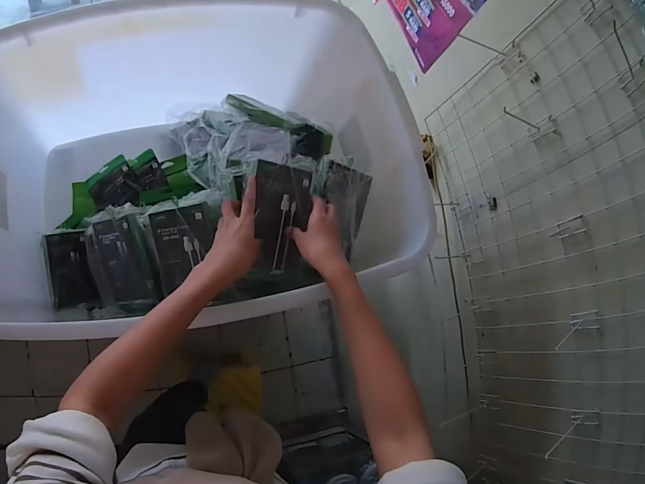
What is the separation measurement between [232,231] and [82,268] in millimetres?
416

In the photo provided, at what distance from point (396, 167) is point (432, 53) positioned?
1.552 feet

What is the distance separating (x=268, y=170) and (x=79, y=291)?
0.460 m

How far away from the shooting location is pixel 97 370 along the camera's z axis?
0.297 metres

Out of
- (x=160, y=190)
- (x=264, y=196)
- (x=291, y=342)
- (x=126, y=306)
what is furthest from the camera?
(x=291, y=342)

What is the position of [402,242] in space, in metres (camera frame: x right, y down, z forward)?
(0.130, 0.002, 0.612)

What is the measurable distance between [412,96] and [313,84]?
0.376 metres

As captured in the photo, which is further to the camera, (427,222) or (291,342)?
(291,342)

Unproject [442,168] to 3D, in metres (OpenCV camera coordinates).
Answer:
(0.318, -0.181, 0.949)

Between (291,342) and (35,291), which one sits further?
(291,342)

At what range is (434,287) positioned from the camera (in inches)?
41.71

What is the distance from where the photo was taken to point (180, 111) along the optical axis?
792 mm

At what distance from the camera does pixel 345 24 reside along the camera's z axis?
60.6cm

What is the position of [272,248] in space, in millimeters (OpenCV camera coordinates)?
(-72, 9, 552)

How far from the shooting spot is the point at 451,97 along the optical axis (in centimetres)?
84.8

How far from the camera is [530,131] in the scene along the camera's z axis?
2.187 feet

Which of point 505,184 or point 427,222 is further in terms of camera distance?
point 505,184

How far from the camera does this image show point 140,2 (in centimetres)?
48.1

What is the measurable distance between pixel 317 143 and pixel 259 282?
375mm

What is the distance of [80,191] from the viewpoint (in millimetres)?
713

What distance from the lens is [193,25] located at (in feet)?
1.876

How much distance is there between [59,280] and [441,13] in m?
1.049

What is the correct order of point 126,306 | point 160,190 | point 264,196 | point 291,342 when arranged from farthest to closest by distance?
point 291,342 > point 160,190 > point 126,306 > point 264,196
